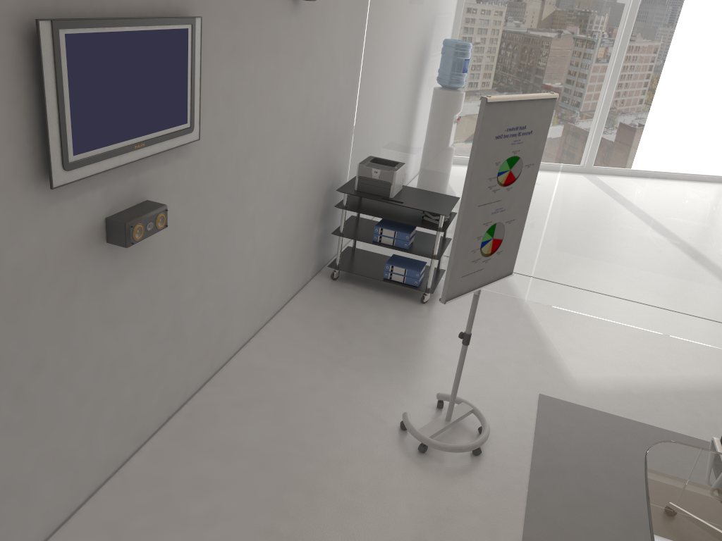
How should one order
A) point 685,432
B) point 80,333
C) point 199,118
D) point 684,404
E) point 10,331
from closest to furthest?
point 10,331
point 80,333
point 199,118
point 685,432
point 684,404

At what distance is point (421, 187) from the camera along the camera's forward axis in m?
5.75

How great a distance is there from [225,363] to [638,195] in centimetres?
358

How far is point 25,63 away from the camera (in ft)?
6.98

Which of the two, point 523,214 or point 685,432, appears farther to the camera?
point 685,432

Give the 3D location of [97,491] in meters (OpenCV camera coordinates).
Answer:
(-1.33, 1.12, 3.17)

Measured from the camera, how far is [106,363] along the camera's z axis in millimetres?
2993

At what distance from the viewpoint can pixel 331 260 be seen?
6.08m

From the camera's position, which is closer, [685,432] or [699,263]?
[685,432]

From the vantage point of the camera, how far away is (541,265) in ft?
18.6

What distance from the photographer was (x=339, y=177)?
5.73 metres

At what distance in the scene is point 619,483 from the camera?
370cm

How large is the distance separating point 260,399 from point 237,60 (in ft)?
6.76

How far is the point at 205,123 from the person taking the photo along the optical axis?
130 inches

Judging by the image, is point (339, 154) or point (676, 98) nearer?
point (676, 98)

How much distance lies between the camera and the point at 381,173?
5270 mm

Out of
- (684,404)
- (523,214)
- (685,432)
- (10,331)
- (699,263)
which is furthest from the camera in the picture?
(699,263)

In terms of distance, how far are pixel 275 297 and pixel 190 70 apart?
228 centimetres

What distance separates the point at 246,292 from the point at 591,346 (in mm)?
2869

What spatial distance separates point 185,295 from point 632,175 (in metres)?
3.72

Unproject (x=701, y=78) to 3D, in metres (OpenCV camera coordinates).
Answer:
(2.58, -1.46, 4.74)

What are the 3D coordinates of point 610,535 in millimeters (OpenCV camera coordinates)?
(1326, 1408, 3326)

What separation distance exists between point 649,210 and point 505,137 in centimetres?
273
